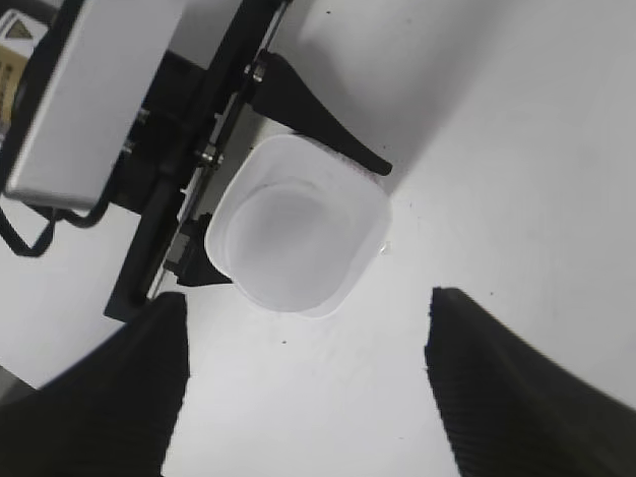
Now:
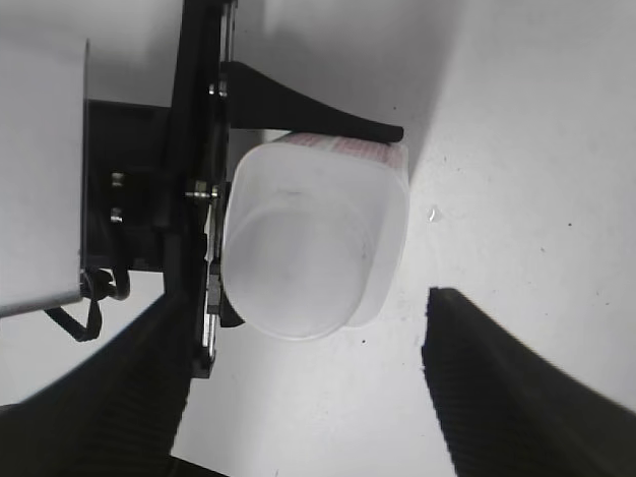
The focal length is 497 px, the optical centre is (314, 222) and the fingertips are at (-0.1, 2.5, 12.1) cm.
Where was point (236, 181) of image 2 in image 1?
[252, 157]
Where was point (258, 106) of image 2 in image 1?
[284, 100]
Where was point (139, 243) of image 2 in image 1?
[132, 180]
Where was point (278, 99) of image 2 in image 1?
[303, 101]
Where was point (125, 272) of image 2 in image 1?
[107, 203]
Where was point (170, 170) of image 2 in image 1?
[189, 125]
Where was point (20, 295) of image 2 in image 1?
[44, 186]
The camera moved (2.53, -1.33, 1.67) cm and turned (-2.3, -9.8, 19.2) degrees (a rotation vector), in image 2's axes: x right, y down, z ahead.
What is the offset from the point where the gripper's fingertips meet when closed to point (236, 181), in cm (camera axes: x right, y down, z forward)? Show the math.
Match in image 1: (252, 157)
Lens distortion: small
Without the rotation = (252, 157) rotated by (2.3, 9.8, -19.2) degrees = (315, 148)
Shift in x = 315 − 236 = 79 px
Pixels from centre = 315 − 314 = 1 px
Depth = (focal length × move right − pixels from centre × move ahead) / shift = (497 × 2.53 − 1 × 1.67) / 79 = (1257.41 − 1.67) / 79 = 1255.74 / 79 = 15.9 cm
Right of the camera = (x − centre x) × depth / focal length = (236 − 314) × 15.9 / 497 = -2.5 cm
Down from the camera = (y − centre y) × depth / focal length = (181 − 222) × 15.9 / 497 = -1.3 cm
Offset = (right, down, depth) − fingertips = (-2.5, -1.3, 15.9) − (-0.1, 2.5, 12.1) = (-2.4, -3.8, 3.8) cm
Between the fingers? no
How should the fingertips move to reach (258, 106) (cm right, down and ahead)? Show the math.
Match in image 1: (284, 100)
Lens distortion: small
Without the rotation = (284, 100) rotated by (2.3, 9.8, -19.2) degrees = (326, 82)
Shift in x = 326 − 258 = 68 px
Pixels from centre = 326 − 314 = 12 px
Depth = (focal length × move right − pixels from centre × move ahead) / shift = (497 × 2.53 − 12 × 1.67) / 68 = (1257.41 − 20.04) / 68 = 1237.37 / 68 = 18.2 cm
Right of the camera = (x − centre x) × depth / focal length = (258 − 314) × 18.2 / 497 = -2.1 cm
Down from the camera = (y − centre y) × depth / focal length = (106 − 222) × 18.2 / 497 = -4.2 cm
Offset = (right, down, depth) − fingertips = (-2.1, -4.2, 18.2) − (-0.1, 2.5, 12.1) = (-2.0, -6.7, 6.1) cm
Between the fingers? no
